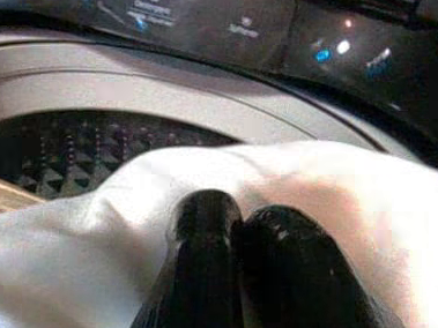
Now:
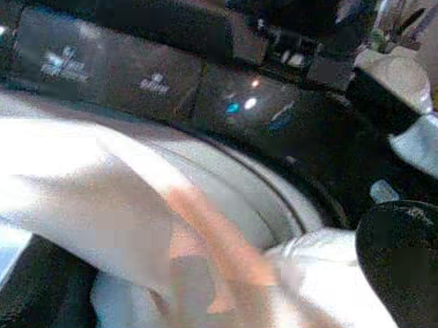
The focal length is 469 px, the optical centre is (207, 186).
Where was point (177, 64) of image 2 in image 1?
[267, 5]
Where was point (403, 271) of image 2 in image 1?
on the gripper
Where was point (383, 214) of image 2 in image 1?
on the gripper
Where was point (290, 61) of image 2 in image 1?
out of view
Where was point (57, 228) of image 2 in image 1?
moved
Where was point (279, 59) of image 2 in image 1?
out of view
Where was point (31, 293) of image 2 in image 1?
on the gripper
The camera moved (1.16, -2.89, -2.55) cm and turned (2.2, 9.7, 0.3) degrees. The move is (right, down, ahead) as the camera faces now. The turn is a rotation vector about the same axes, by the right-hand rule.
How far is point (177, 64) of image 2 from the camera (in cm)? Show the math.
Same point in image 1: (267, 5)
Lens distortion: small
With the camera's turn undone = (267, 5) rotated by (-2.2, -9.7, -0.3) degrees = (186, 27)
Parallax in y = 27 - 64 = -37 px
Pixels from centre = 27 - 186 = -159 px
Depth = (focal length × move down - pixels from centre × move ahead) / parallax = (469 × (-2.89) - (-159) × (-2.55)) / (-37) = (-1355.41 - 405.45) / (-37) = -1760.86 / (-37) = 47.6 cm
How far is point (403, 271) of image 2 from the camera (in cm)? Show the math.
Same point in image 1: it moves with the camera, so can't triangulate
Estimated depth ≈ 8.8 cm
